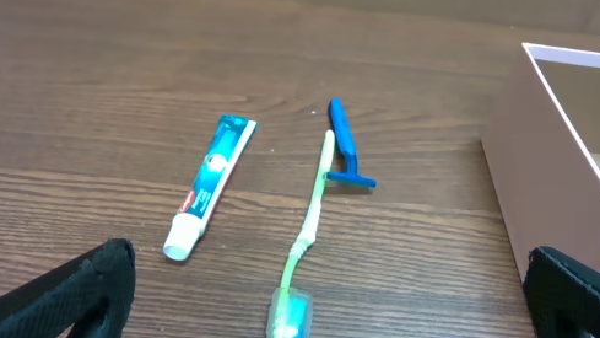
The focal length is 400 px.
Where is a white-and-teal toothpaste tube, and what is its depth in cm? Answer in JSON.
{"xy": [236, 130], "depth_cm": 34.1}
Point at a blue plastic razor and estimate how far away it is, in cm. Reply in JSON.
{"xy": [347, 177], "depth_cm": 31.4}
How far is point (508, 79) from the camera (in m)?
0.339
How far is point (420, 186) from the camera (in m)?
0.329
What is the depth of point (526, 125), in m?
0.293
